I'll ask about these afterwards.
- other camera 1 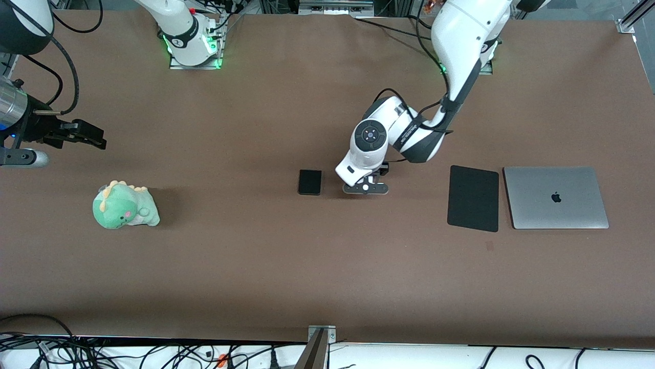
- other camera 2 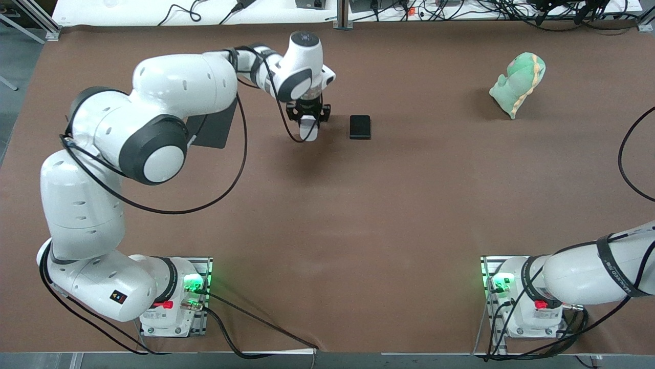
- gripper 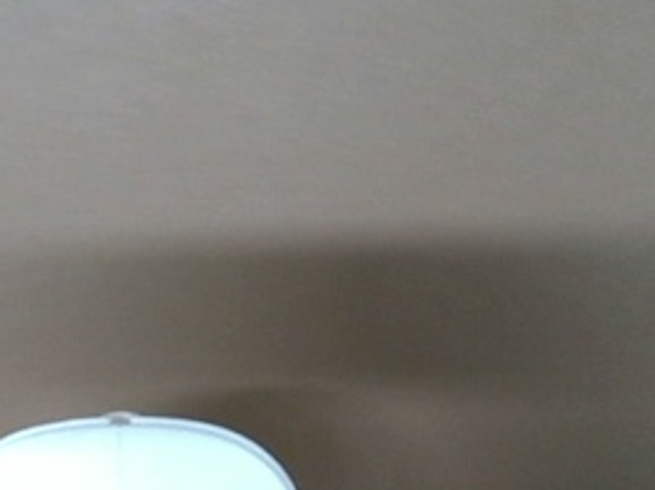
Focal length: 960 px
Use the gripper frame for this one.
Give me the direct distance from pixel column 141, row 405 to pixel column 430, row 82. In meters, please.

0.086 m

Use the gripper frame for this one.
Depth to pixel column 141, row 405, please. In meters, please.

0.195 m

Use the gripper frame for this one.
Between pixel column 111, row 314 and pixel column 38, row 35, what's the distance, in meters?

0.057 m

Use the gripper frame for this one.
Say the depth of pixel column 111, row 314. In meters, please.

0.192 m

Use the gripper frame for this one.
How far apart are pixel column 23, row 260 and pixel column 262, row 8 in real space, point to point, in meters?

0.068 m

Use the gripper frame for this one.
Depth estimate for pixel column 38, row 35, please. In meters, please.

0.184 m

